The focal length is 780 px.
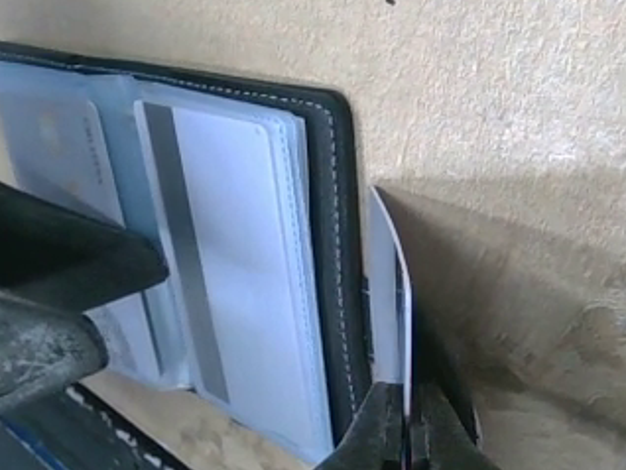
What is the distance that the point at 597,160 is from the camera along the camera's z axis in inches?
4.78

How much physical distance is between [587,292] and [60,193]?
0.574 ft

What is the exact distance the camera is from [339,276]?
171 millimetres

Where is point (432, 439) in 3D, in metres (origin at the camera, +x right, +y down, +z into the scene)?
(0.017, 0.029, 0.106)

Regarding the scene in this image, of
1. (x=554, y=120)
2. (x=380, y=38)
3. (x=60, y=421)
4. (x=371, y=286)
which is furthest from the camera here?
(x=60, y=421)

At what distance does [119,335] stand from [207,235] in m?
0.07

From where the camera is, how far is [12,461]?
0.43 m

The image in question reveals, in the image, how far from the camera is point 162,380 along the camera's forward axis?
24.7 cm

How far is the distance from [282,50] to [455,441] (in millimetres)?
96

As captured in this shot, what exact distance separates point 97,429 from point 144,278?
13.6cm

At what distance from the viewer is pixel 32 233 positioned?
22.0 centimetres

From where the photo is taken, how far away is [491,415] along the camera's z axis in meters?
0.16

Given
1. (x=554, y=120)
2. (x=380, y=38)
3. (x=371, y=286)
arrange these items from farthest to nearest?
1. (x=371, y=286)
2. (x=380, y=38)
3. (x=554, y=120)

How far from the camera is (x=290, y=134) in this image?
16.6cm

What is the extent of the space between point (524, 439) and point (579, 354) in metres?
0.03

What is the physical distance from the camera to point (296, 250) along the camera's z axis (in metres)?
0.18

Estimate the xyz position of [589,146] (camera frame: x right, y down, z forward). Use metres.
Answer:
(0.044, -0.014, 0.122)

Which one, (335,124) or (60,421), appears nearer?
(335,124)

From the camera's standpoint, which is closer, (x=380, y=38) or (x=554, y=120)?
(x=554, y=120)

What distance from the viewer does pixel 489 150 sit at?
0.14 m

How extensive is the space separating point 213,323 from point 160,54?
7.0 centimetres

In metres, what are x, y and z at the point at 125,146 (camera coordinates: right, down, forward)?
(-0.049, -0.023, 0.215)

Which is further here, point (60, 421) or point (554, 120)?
point (60, 421)
